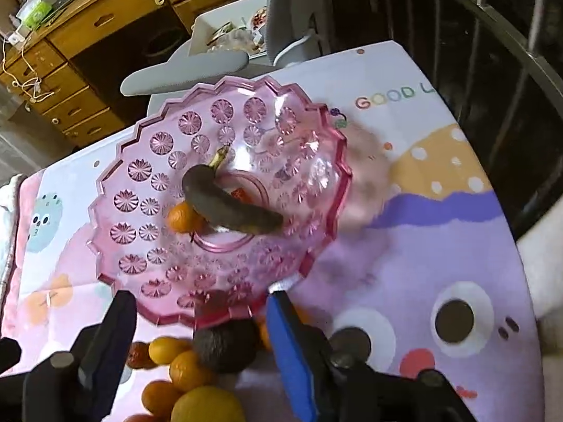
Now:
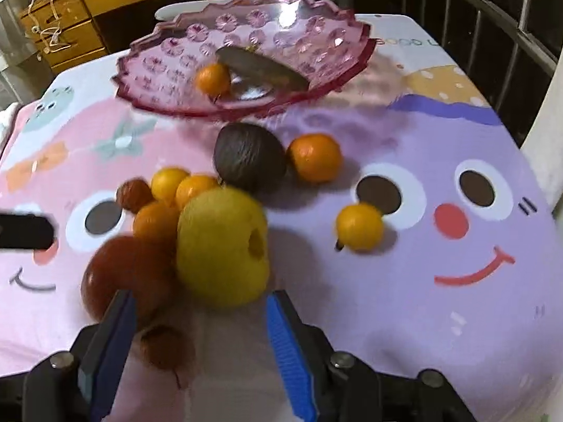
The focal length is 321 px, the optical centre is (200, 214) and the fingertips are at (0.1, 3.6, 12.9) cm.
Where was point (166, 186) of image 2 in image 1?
[162, 355]
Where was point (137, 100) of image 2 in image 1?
[115, 268]
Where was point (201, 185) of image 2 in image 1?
[188, 370]
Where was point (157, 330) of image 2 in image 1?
out of view
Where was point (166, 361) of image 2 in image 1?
out of view
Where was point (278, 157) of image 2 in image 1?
[246, 350]
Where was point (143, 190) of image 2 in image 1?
[145, 353]
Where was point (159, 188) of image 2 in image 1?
[157, 357]
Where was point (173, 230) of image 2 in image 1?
[171, 420]
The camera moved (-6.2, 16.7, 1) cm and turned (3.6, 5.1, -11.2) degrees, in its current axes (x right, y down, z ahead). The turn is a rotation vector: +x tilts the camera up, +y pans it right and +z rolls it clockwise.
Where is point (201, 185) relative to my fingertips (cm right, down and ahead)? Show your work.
Same point in image 1: (188, 370)
Lens distortion: too large to triangulate
Depth ≈ 23.3 cm
Right of the camera = (x - centre x) * depth / focal length = (201 - 200) * 23.3 / 321 = 0.1 cm
Down from the camera = (y - centre y) * depth / focal length = (185 - 214) * 23.3 / 321 = -2.1 cm
Offset = (right, down, depth) - fingertips = (0.1, -2.1, 23.3) - (0.1, 3.6, 12.9) = (0.0, -5.7, 10.4) cm
If I closed now, would that point be between the fingertips? no
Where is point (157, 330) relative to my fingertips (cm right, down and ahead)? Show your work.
Same point in image 1: out of view, so can't triangulate
Depth ≈ 19.7 cm
Right of the camera ≈ -2.8 cm
Down from the camera ≈ 7.5 cm
Offset = (right, down, depth) - fingertips = (-2.8, 7.5, 19.7) - (0.1, 3.6, 12.9) = (-2.9, 3.9, 6.8) cm
If I closed now, would that point be between the fingertips? no
